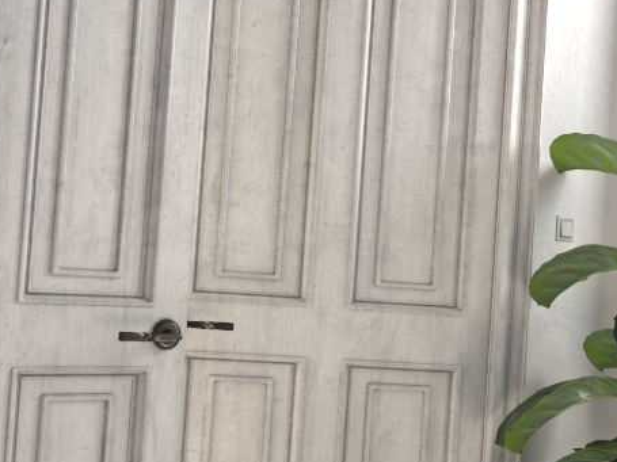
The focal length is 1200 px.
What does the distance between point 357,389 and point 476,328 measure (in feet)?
1.36

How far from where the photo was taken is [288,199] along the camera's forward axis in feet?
11.9

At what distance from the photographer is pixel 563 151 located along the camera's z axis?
3.78 metres

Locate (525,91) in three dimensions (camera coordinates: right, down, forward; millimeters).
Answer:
(673, -436, 3791)

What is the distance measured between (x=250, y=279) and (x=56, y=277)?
813mm

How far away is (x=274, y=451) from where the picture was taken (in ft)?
11.9

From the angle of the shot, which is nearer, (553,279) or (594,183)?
(553,279)

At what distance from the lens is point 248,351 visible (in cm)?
360

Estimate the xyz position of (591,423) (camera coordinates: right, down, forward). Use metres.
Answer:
(0.92, 0.63, 4.03)

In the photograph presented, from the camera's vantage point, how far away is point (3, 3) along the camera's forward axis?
110 inches

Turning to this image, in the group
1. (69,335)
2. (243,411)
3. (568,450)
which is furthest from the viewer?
(568,450)

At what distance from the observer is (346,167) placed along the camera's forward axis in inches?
144

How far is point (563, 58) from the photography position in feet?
12.8

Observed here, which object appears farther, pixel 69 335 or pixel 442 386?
pixel 442 386

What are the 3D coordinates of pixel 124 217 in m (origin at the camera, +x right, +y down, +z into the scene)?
(-0.47, -0.03, 3.03)

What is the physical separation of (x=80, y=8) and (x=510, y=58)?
1.44 metres

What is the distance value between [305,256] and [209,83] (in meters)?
0.60

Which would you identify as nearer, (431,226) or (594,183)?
(431,226)

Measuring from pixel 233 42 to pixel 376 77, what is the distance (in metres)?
0.45

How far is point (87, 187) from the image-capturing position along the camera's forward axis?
2.98m

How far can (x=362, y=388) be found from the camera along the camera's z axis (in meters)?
3.70

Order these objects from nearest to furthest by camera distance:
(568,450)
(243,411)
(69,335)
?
(69,335), (243,411), (568,450)

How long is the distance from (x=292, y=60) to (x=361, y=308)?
2.56 ft
